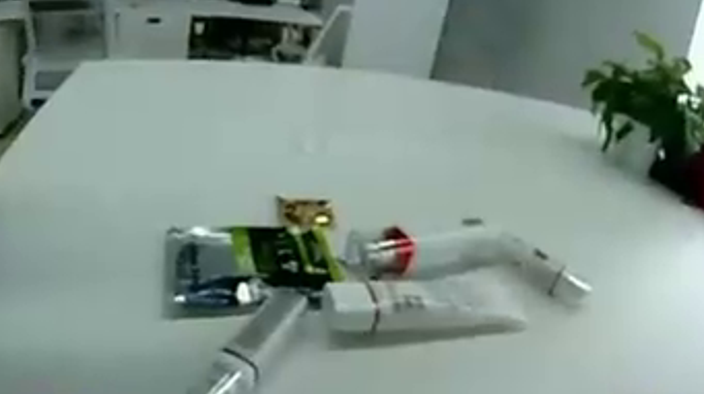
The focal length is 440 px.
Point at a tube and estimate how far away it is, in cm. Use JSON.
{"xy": [469, 302], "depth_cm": 38.9}
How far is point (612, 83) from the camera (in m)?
0.960
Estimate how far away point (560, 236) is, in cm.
56.8
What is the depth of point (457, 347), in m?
0.350
